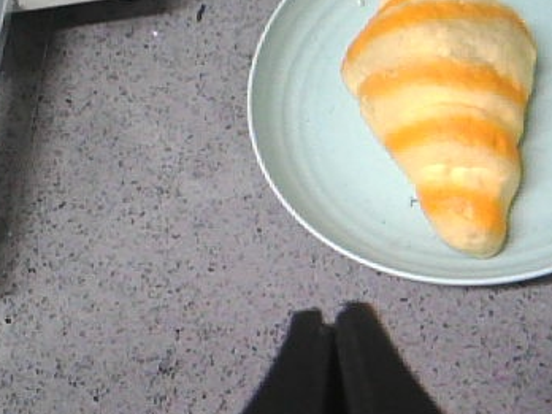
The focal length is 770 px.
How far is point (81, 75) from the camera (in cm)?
42.1
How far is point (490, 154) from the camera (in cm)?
30.9
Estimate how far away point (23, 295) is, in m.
0.36
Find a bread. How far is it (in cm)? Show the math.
Position in the image: (438, 69)
Edges: (388, 147), (535, 53)
Span in the image = sqrt((535 - 388)^2 + (147 - 53)^2) = 174 px
Physical span: about 7.5 cm
Distance from the camera = focal length * physical span / span in the image = 770 * 7.5 / 174 = 33.2 cm
